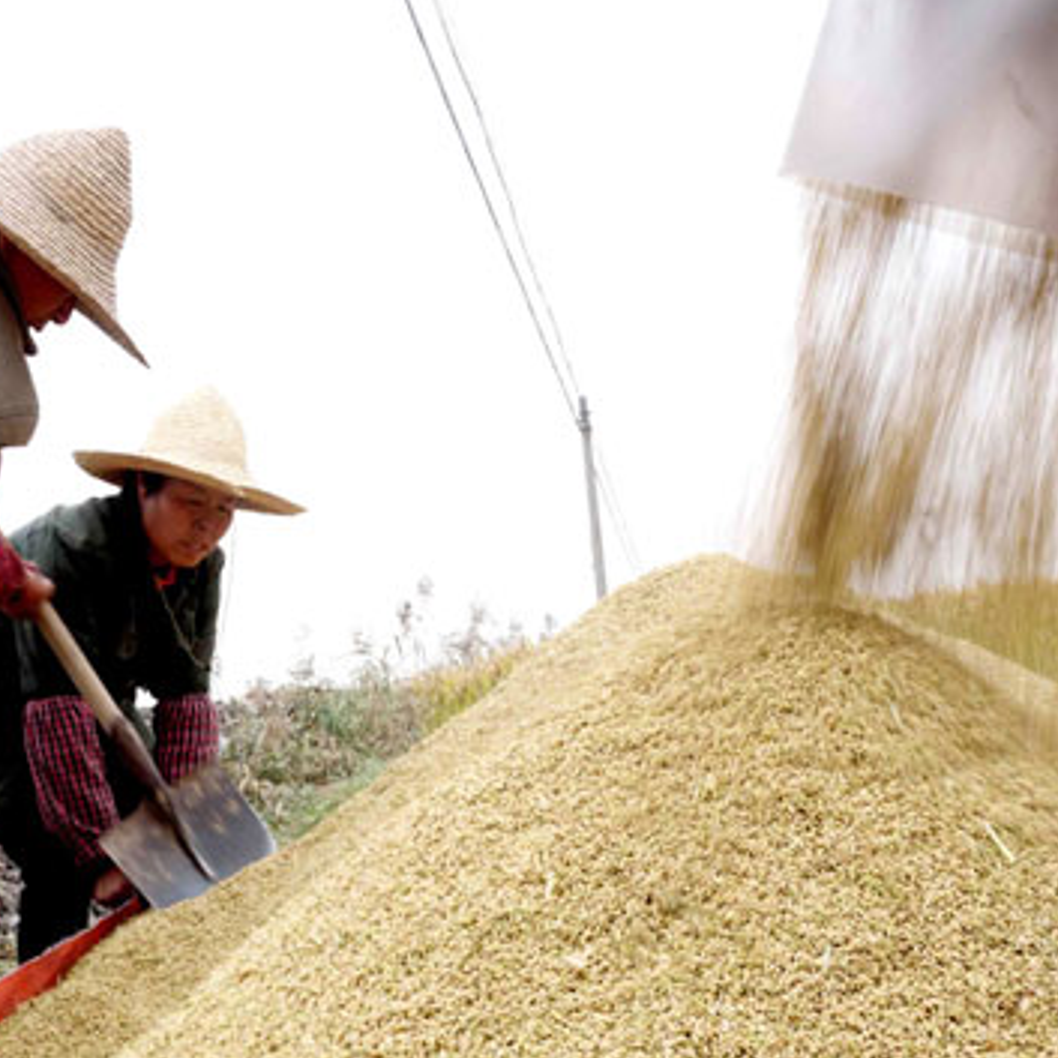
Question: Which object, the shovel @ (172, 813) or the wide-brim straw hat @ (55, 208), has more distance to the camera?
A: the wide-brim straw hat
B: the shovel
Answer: B

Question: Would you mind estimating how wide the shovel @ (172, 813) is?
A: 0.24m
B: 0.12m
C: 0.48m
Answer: A

